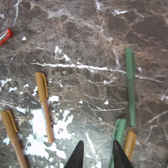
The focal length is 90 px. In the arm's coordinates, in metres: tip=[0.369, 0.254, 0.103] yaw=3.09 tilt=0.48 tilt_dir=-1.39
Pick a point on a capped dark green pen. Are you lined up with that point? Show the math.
Capped dark green pen: pixel (119, 129)
Where the gripper would land: (102, 111)
Error right in the picture ≈ 0.031 m
Error up in the picture ≈ -0.027 m
Picture right, in the arm's axes = (cos(yaw), sin(yaw)) = (cos(3.09), sin(3.09)) = (-0.999, 0.052)
Picture up, in the arm's axes = (-sin(yaw), cos(yaw)) = (-0.052, -0.999)
Move = error right × picture right + error up × picture up = 0.031 × (-0.999, 0.052) + (-0.027) × (-0.052, -0.999) = (-0.030, 0.029) m
Target = tip + move = (0.369, 0.254) + (-0.030, 0.029) = (0.339, 0.283) m
Length of the move = √((-0.030)² + 0.029²) = 0.042 m
Lined up (within 0.02 m)? 0.042 ≥ 0.02, so no
